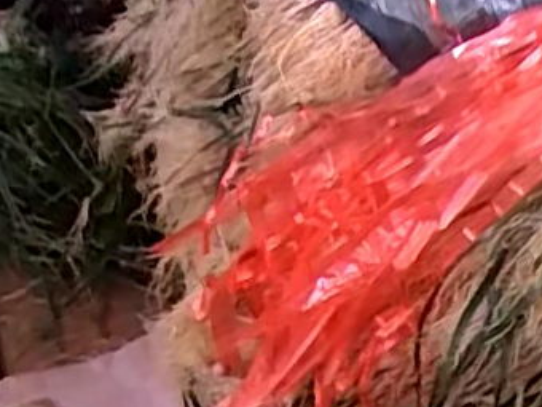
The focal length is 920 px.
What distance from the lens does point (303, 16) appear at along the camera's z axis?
30.76 inches

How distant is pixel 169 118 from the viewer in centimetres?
108.7

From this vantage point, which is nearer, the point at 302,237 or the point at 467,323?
the point at 467,323

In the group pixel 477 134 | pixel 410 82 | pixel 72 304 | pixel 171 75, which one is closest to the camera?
pixel 477 134

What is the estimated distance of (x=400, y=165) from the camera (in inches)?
25.47

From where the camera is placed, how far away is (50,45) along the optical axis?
1.473 metres

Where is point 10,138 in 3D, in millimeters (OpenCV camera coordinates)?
(-372, -94, 1360)

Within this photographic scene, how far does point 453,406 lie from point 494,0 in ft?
1.155

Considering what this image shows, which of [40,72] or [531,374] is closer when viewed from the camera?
[531,374]

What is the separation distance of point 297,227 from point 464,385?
200 millimetres

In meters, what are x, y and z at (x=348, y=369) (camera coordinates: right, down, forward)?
(0.057, 0.122, 0.674)

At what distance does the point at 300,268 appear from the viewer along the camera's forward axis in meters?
0.737

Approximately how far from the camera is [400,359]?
657 millimetres

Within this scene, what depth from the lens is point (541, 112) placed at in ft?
1.896

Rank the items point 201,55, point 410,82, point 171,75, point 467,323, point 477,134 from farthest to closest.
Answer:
point 171,75 > point 201,55 > point 410,82 > point 477,134 > point 467,323

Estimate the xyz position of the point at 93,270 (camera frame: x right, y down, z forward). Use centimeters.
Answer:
(-24.5, 9.3, 130.5)

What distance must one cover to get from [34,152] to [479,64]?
87.1cm

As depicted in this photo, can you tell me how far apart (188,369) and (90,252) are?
500 mm

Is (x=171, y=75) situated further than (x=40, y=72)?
No

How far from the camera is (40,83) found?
4.690 ft

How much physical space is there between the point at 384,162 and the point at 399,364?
0.484 ft

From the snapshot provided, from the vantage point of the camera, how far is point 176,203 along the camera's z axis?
1.245 meters

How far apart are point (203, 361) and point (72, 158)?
0.573m
